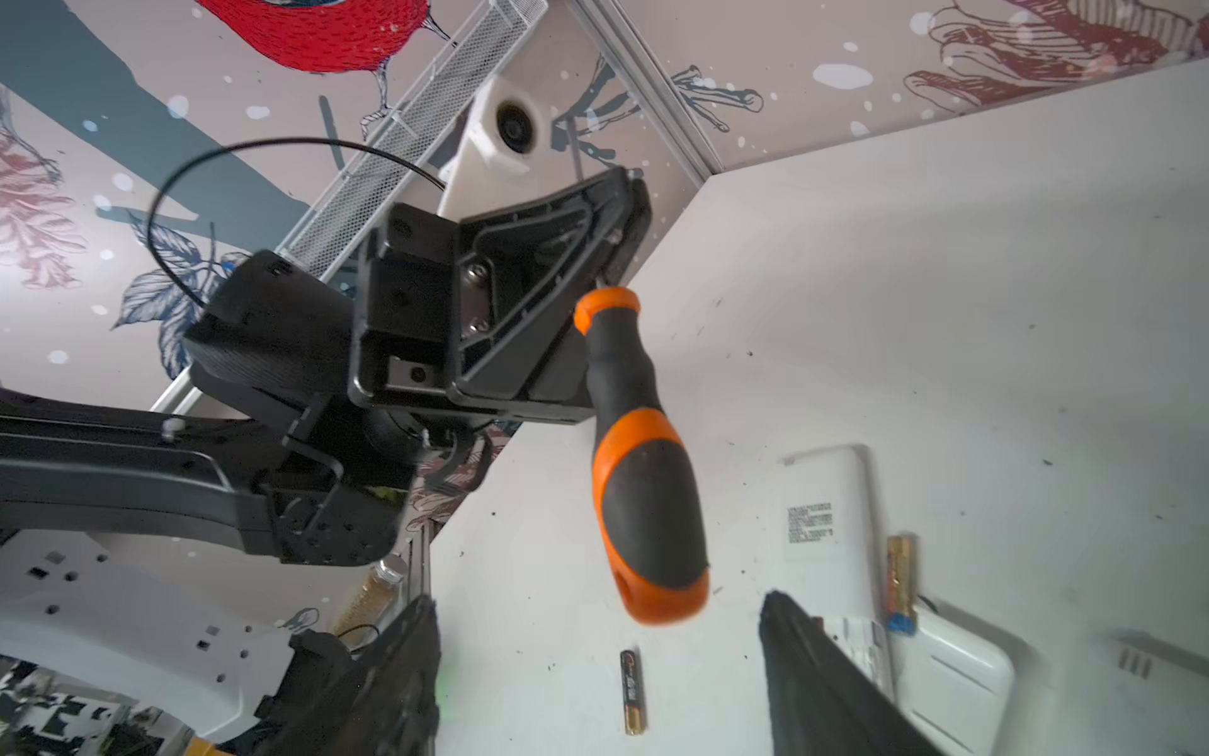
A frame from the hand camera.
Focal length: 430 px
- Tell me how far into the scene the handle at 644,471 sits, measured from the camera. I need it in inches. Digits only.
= 3.8
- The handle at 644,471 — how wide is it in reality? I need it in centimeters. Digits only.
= 2.2
